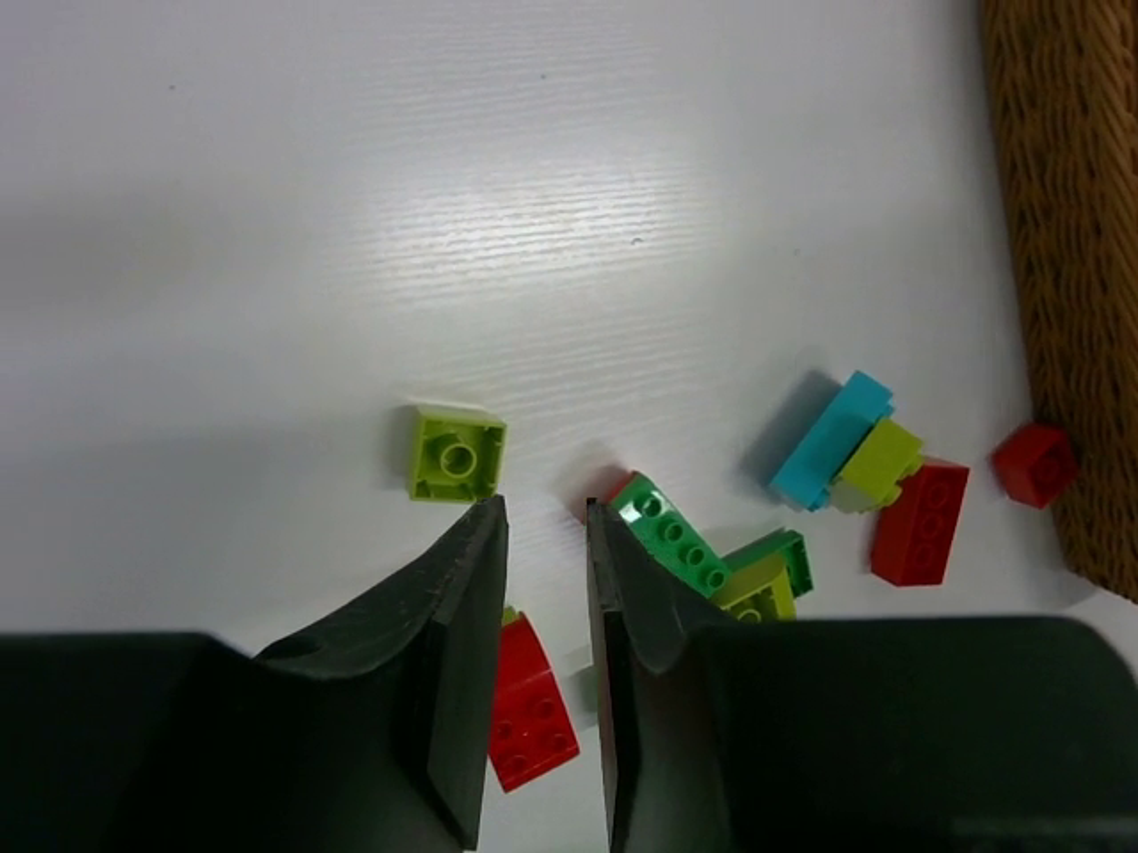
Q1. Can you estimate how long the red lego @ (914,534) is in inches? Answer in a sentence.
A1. Measured end to end, the red lego @ (914,534) is approximately 2.6 inches.

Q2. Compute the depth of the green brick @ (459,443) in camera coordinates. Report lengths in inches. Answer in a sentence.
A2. The z-distance from the camera to the green brick @ (459,443) is 9.9 inches.

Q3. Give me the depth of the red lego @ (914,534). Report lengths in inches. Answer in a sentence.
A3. Looking through the camera, the red lego @ (914,534) is about 13.7 inches away.

